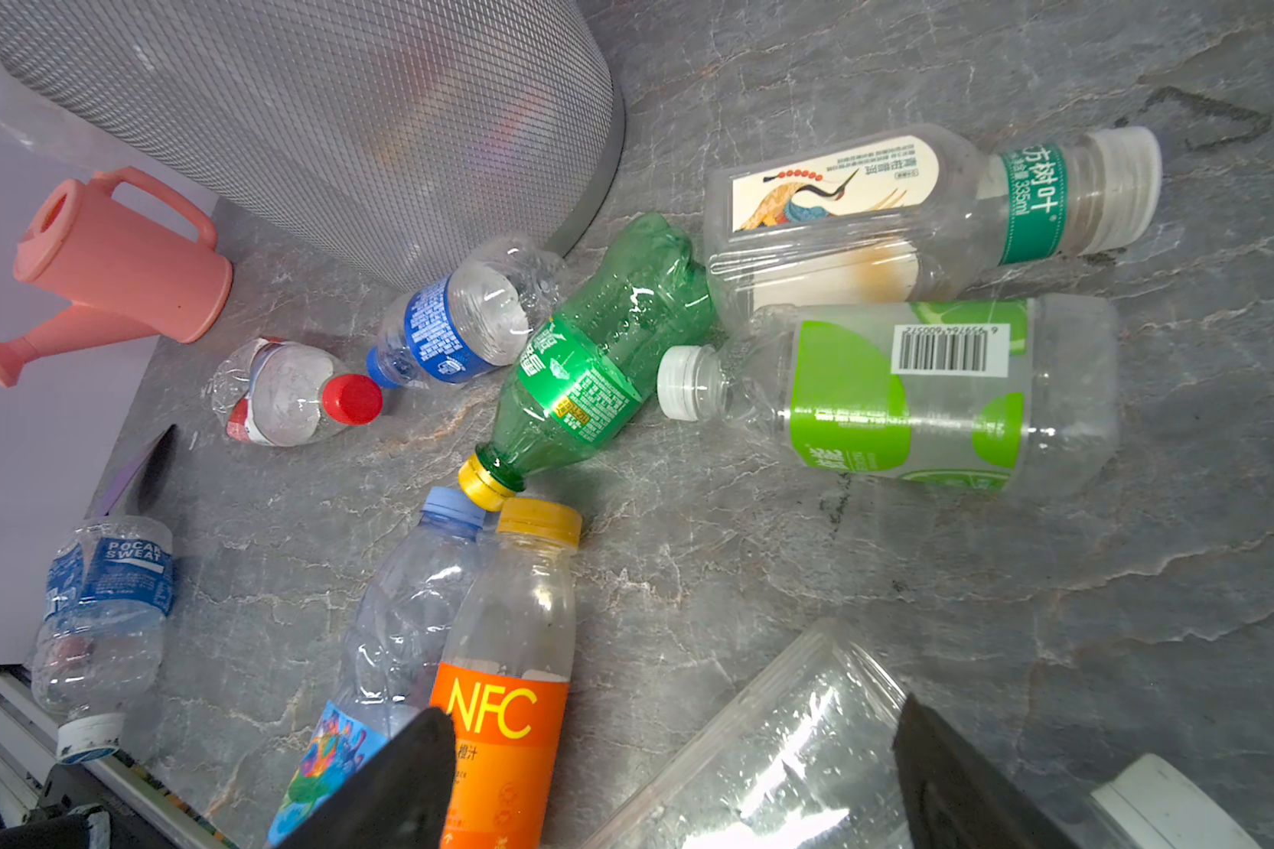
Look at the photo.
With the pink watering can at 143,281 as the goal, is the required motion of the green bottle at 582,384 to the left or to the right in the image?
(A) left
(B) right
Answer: A
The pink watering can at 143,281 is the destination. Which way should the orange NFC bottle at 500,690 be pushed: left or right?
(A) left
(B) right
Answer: A
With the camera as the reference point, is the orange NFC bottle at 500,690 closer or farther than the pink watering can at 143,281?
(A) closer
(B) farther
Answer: A
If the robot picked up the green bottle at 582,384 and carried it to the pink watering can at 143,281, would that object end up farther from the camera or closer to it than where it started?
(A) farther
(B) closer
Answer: A
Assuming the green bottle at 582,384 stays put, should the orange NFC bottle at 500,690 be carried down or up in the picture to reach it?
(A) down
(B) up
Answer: B
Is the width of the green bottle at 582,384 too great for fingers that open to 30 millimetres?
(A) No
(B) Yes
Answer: B
